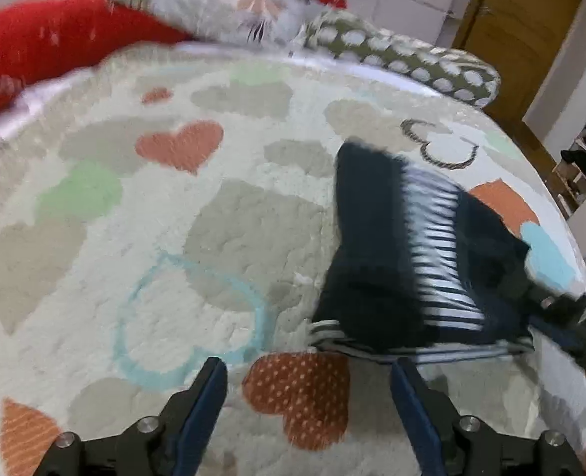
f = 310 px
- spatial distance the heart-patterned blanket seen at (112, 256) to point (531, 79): 3.243 m.
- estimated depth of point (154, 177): 0.246 m.
